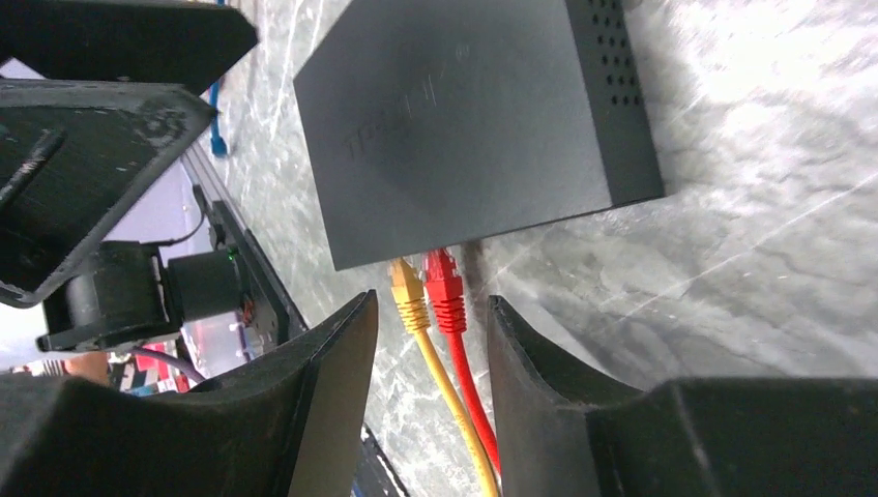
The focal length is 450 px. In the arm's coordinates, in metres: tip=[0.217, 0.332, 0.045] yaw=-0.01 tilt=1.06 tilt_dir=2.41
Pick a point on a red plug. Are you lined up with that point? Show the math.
Red plug: at (443, 284)
Spot straight below the gripper: (503, 282)
Gap right in the picture ≈ -0.016 m
Gap up in the picture ≈ -0.001 m
Picture right, in the arm's axes = (cos(yaw), sin(yaw)) = (cos(-0.01), sin(-0.01)) = (1.000, -0.010)
Picture up, in the arm's axes = (-sin(yaw), cos(yaw)) = (0.010, 1.000)
Move = gap right × picture right + gap up × picture up = -0.016 × (1.000, -0.010) + (-0.001) × (0.010, 1.000) = (-0.016, -0.001) m
Target = tip + move = (0.217, 0.332) + (-0.016, -0.001) = (0.201, 0.331) m
Length of the move = √((-0.016)² + (-0.001)²) = 0.016 m
Lined up (within 0.02 m)? 0.016 < 0.02, so yes
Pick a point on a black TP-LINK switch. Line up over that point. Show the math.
Black TP-LINK switch: at (473, 116)
Spot straight below the gripper: (503, 282)
Gap right in the picture ≈ 0.011 m (measured parallel to the ground, though from here the point appears left of the landing spot)
Gap up in the picture ≈ 0.059 m
Picture right, in the arm's axes = (cos(yaw), sin(yaw)) = (cos(-0.01), sin(-0.01)) = (1.000, -0.010)
Picture up, in the arm's axes = (-sin(yaw), cos(yaw)) = (0.010, 1.000)
Move = gap right × picture right + gap up × picture up = 0.011 × (1.000, -0.010) + 0.059 × (0.010, 1.000) = (0.012, 0.059) m
Target = tip + move = (0.217, 0.332) + (0.012, 0.059) = (0.229, 0.391) m
Length of the move = √(0.012² + 0.059²) = 0.060 m
Lined up before moving (within 0.02 m)? 0.060 ≥ 0.02, so no
